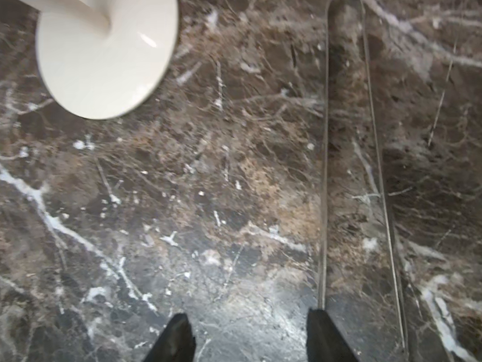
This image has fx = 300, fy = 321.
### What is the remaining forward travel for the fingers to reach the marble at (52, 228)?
14.2 centimeters

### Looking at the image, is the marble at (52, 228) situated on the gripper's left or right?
Left

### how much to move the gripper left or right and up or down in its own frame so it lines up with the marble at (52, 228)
Left by 17.2 centimeters, down by 8.0 centimeters

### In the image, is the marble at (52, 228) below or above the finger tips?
Above

